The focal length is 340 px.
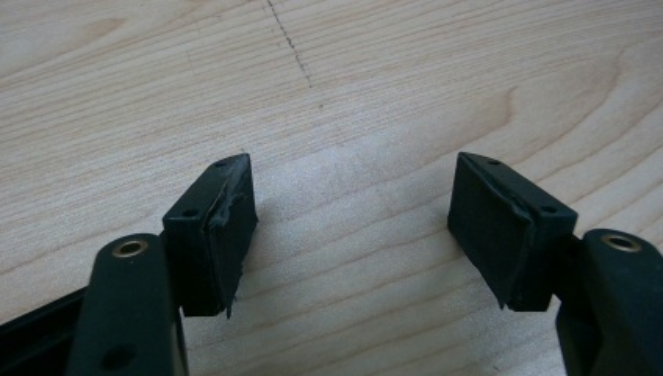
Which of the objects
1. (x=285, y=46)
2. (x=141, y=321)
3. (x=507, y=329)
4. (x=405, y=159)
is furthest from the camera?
(x=285, y=46)

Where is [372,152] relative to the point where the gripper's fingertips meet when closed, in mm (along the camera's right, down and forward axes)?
(6, -15, 15)

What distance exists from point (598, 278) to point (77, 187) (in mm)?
150

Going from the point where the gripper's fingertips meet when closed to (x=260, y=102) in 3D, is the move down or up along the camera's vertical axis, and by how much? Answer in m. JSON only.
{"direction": "up", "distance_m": 0.036}

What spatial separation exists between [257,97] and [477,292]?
0.107 m

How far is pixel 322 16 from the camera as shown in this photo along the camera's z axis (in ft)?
0.523

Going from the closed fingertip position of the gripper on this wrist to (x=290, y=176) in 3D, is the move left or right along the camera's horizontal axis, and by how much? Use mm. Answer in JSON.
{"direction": "left", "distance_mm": 25}

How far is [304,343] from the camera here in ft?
0.321

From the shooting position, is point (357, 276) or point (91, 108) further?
point (91, 108)

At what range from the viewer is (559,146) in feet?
0.426

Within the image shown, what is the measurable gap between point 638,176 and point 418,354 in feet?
0.349

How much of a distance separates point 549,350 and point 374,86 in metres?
0.109

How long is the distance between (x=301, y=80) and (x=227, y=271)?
91mm

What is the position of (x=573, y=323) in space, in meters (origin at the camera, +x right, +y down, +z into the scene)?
(0.047, 0.026, 0.066)

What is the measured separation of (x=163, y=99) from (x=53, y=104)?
0.043 m

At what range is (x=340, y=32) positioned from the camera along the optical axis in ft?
0.509

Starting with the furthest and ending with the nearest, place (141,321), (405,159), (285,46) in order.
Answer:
(285,46), (405,159), (141,321)

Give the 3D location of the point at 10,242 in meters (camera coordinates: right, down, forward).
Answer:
(-0.105, 0.017, 0.110)

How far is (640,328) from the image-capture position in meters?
0.049

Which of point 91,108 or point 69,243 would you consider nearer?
point 69,243

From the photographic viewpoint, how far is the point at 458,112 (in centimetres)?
13.6

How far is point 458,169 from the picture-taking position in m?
0.095

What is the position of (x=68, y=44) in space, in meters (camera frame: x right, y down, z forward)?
(-0.117, -0.064, 0.149)

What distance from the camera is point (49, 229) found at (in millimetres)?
112

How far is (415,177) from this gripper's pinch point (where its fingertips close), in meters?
0.024

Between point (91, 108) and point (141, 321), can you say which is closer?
point (141, 321)

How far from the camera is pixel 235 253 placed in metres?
0.082
